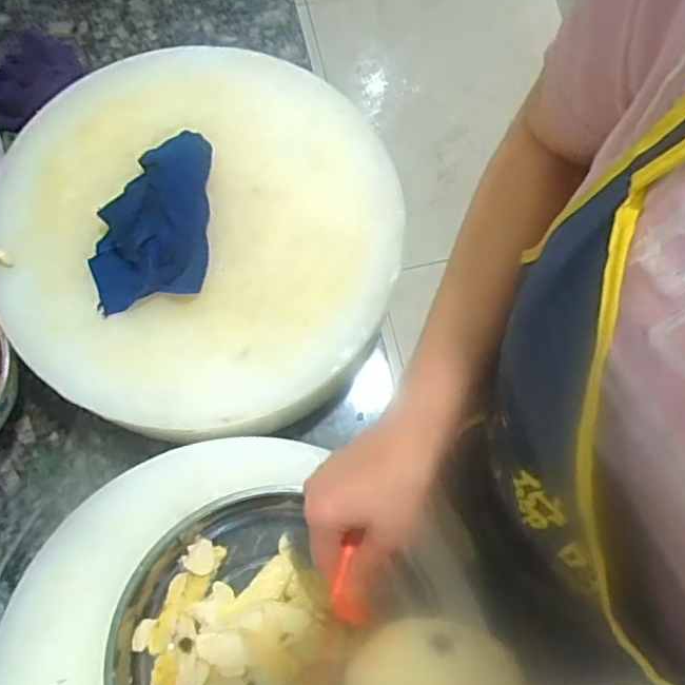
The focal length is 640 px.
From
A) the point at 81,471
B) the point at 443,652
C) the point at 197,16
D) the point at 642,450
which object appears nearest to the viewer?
the point at 642,450

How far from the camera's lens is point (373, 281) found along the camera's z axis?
1.877ft

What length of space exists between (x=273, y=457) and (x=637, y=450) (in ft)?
1.070

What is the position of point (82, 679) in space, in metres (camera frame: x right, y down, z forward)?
(-0.191, 0.248, 0.467)

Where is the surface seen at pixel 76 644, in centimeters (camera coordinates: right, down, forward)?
(-19.8, 22.5, 47.3)

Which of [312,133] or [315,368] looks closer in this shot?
[315,368]

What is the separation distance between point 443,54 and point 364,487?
1.651 m

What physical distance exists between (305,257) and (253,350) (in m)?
0.100

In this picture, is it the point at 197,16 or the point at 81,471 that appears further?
the point at 197,16

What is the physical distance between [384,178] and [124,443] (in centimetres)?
35.2

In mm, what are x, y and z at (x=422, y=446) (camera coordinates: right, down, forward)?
(51, 67, 415)

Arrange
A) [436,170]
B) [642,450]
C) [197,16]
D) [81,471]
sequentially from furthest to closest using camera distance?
[436,170] > [197,16] > [81,471] > [642,450]

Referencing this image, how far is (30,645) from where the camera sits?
46.9cm

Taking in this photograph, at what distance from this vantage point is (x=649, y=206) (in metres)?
0.213

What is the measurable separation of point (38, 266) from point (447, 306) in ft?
1.213

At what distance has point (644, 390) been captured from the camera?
22.9cm

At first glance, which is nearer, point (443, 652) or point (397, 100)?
point (443, 652)

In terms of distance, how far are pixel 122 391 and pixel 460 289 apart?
287 mm

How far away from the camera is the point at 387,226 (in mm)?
584

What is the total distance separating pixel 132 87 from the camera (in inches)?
23.53

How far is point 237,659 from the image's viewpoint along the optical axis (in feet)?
1.516

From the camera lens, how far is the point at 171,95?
600 millimetres

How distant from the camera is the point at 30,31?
29.23 inches
